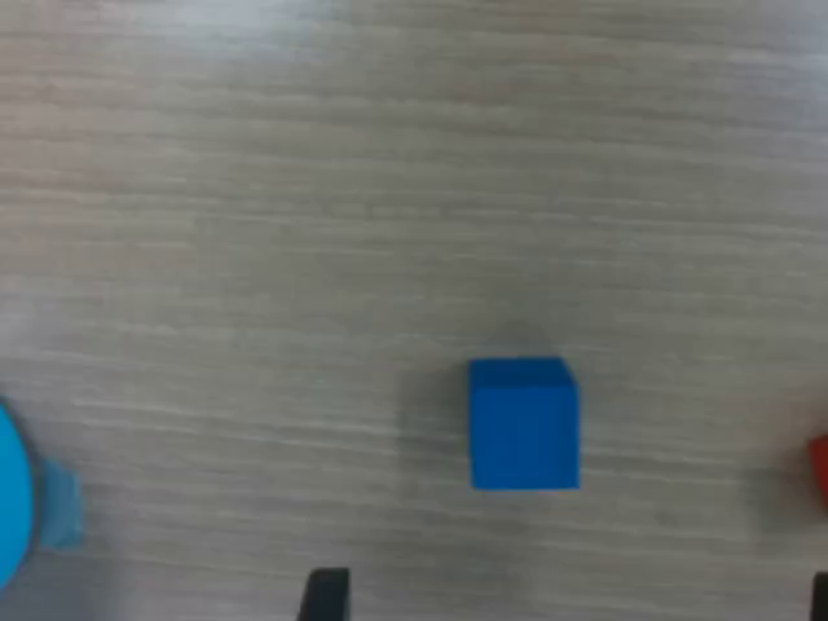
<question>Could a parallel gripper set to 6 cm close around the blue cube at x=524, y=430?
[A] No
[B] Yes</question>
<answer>[B] Yes</answer>
